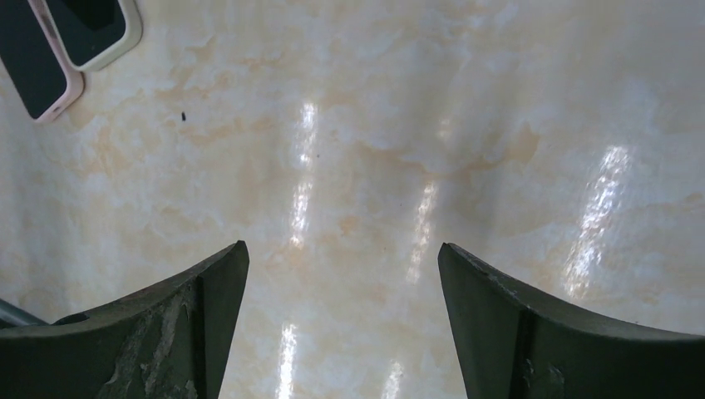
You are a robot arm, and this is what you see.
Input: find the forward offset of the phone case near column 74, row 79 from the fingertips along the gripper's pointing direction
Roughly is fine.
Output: 18 centimetres.
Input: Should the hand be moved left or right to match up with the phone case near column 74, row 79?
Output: Left.
